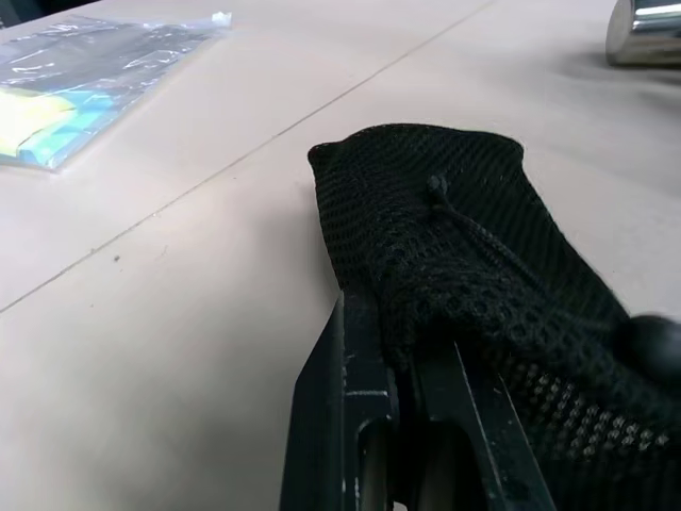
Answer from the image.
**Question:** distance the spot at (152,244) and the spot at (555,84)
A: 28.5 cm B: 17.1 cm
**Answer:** A

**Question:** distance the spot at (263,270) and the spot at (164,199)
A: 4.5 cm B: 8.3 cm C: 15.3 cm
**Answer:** B

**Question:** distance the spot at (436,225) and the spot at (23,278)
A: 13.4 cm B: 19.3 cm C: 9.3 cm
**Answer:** B

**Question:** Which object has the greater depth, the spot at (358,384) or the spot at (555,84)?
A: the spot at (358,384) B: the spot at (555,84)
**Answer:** B

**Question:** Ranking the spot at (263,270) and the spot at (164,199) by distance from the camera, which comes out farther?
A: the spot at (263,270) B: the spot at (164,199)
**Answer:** B

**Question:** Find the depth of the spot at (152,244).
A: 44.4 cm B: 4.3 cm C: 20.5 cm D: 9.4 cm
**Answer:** C

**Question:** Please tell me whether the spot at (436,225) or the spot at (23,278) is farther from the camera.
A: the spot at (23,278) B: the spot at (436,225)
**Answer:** A

